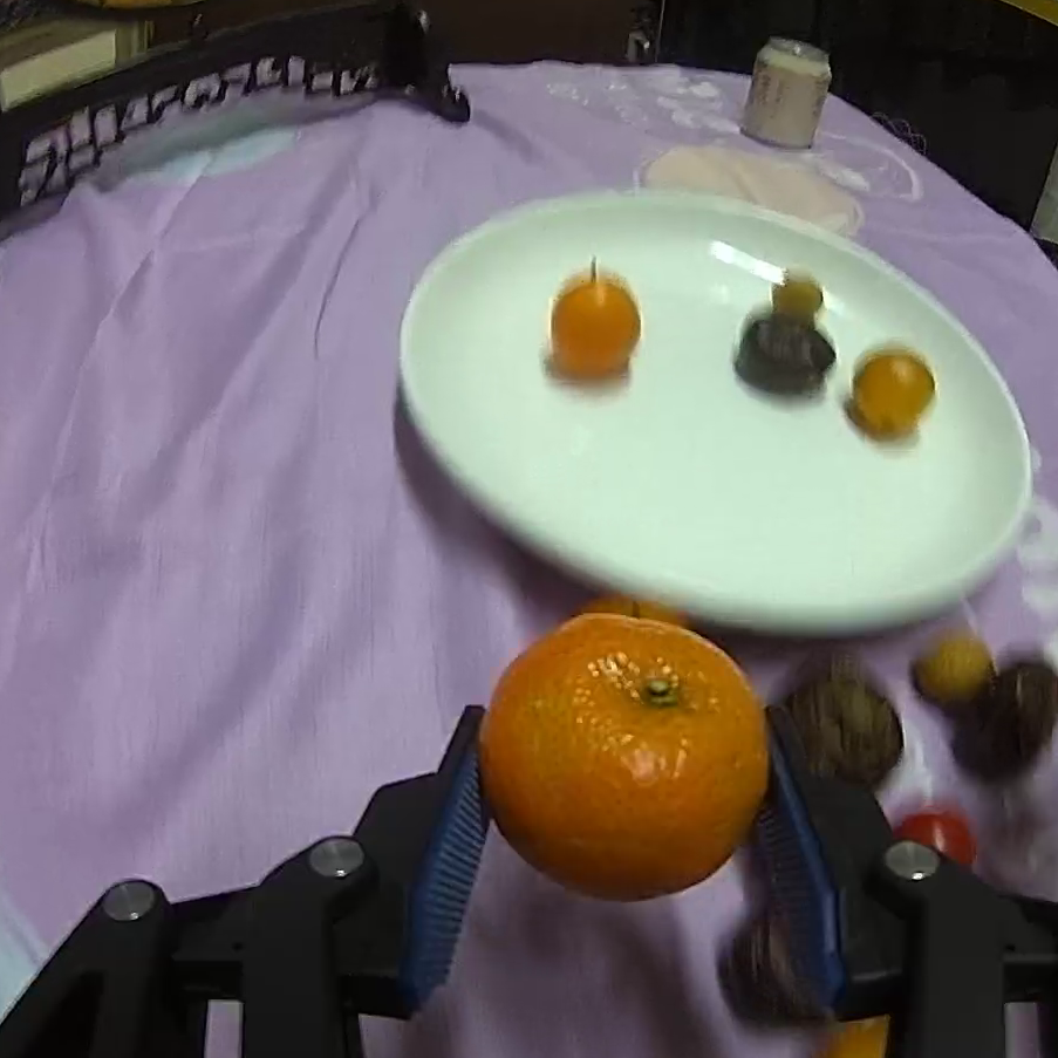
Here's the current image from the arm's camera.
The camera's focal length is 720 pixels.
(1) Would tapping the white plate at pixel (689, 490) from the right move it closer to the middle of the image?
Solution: Yes.
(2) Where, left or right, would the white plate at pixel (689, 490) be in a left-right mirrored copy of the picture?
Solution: Left.
